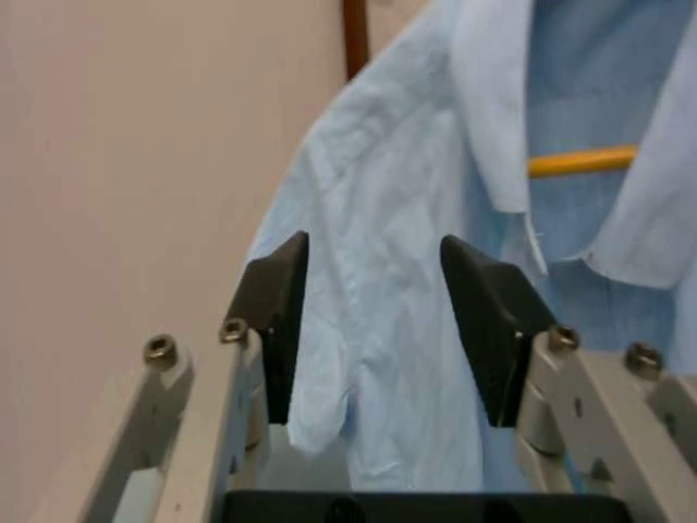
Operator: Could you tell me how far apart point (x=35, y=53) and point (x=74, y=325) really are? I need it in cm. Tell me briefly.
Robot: The segment joining point (x=35, y=53) and point (x=74, y=325) has a length of 23 cm.
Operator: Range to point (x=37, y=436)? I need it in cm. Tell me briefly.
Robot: Along the camera's viewing axis, point (x=37, y=436) is 43 cm out.
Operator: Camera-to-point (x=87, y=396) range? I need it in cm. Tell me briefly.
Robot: Along the camera's viewing axis, point (x=87, y=396) is 46 cm out.
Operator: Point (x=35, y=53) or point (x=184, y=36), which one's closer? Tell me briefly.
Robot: Depth-wise, of point (x=184, y=36) and point (x=35, y=53), the nearer is point (x=35, y=53).
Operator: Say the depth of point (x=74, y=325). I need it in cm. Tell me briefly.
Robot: Measured from the camera, point (x=74, y=325) is 43 cm away.
